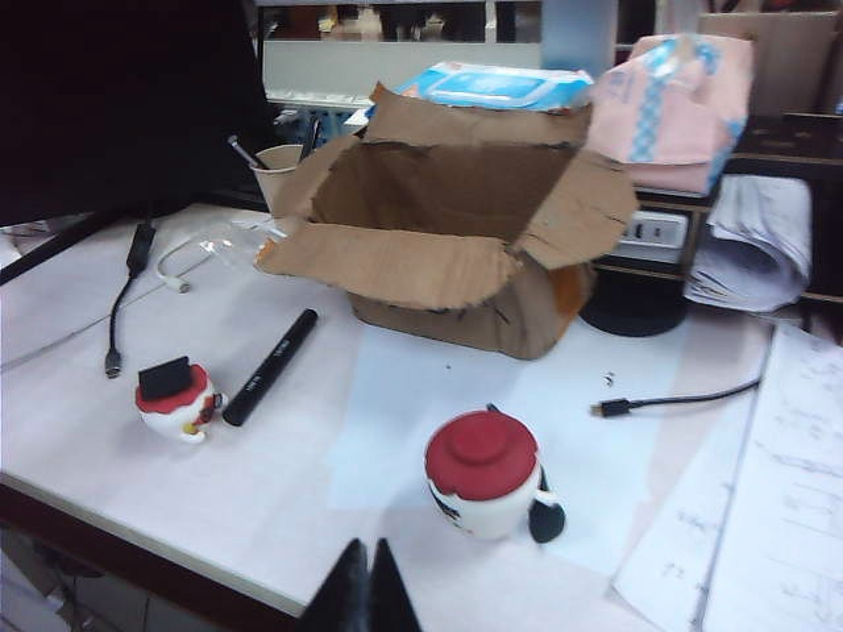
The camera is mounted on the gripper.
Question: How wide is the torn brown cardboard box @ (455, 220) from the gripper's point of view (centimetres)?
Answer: 19.8 cm.

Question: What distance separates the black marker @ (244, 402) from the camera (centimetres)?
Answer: 47.4 cm.

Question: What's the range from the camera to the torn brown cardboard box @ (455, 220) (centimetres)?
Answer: 54.4 cm.

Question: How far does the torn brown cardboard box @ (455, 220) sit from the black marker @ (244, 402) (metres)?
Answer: 0.240 m.

